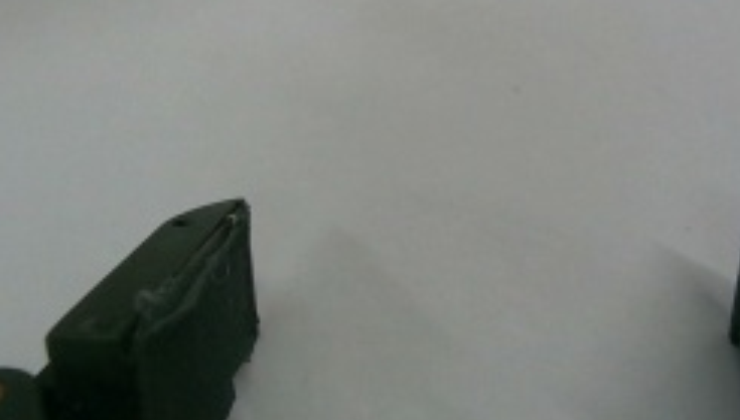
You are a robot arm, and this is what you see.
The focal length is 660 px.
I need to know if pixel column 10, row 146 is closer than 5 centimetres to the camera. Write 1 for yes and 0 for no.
0
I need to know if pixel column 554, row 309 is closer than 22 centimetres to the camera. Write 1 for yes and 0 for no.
1
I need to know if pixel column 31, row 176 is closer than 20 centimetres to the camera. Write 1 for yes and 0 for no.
1
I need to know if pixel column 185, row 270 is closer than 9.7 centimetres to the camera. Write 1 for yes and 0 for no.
1
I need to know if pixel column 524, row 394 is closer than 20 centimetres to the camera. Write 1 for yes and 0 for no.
1
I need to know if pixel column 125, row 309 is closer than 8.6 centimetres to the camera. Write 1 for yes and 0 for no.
1
